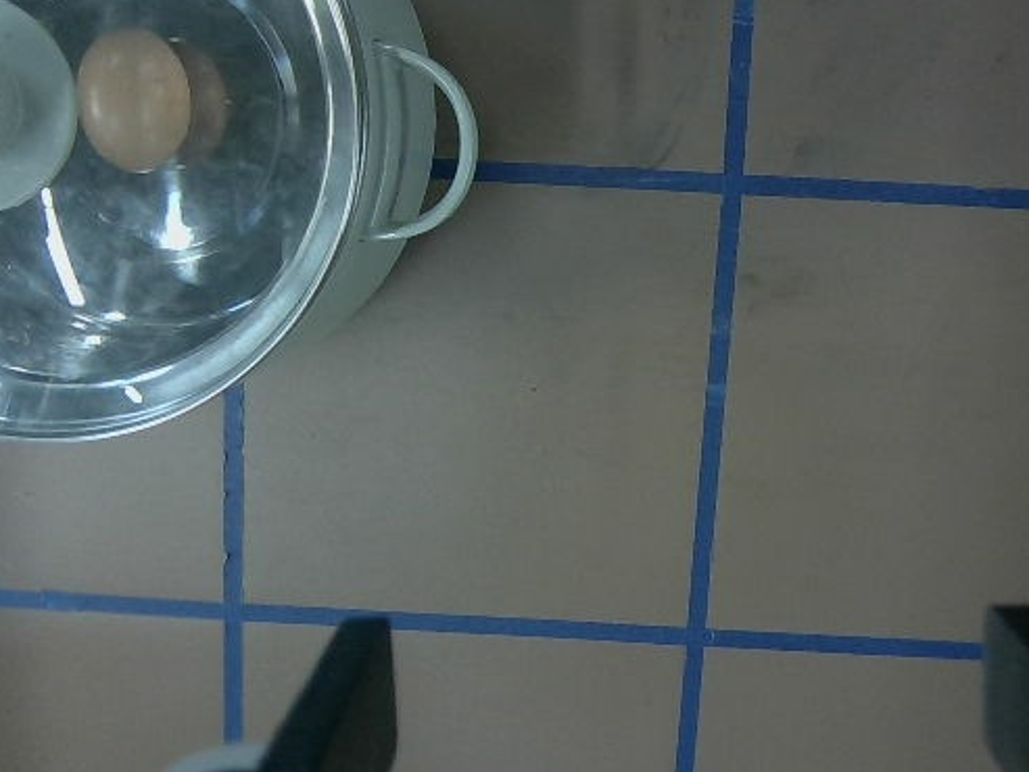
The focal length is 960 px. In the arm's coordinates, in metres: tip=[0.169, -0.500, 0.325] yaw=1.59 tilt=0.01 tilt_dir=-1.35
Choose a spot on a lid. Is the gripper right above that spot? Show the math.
Lid: pixel (151, 103)
Where the gripper would land: (643, 330)
Gap right in the picture ~ -0.197 m
Gap up in the picture ~ 0.109 m
Picture right, in the arm's axes = (cos(yaw), sin(yaw)) = (cos(1.59), sin(1.59)) = (-0.019, 1.000)
Picture up, in the arm's axes = (-sin(yaw), cos(yaw)) = (-1.000, -0.019)
Move = gap right * picture right + gap up * picture up = -0.197 * (-0.019, 1.000) + 0.109 * (-1.000, -0.019) = (-0.105, -0.199) m
Target = tip + move = (0.169, -0.500) + (-0.105, -0.199) = (0.064, -0.699) m
Distance to move = sqrt((-0.105)**2 + (-0.199)**2) = 0.225 m
Lined up (within 0.02 m)? 0.225 >= 0.02, so no
